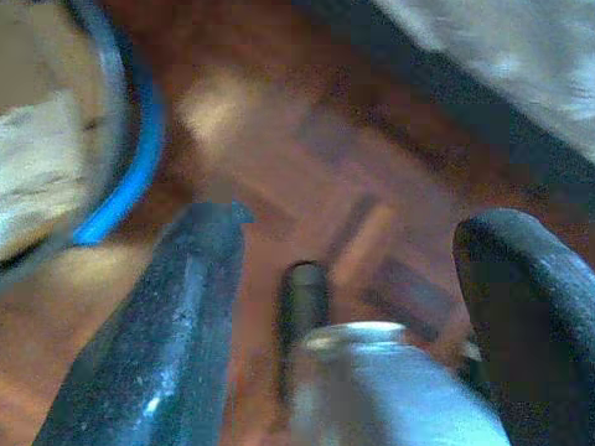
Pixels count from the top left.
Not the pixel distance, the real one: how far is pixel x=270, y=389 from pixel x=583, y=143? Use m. 0.460 m or so.
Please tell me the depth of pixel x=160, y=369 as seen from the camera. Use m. 0.058 m.
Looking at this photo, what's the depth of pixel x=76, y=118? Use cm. Close to 46.8 cm.
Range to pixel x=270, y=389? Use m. Its depth is about 0.644 m.
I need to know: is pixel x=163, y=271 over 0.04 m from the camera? Yes.
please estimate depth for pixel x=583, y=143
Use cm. Maybe 47.3 cm.
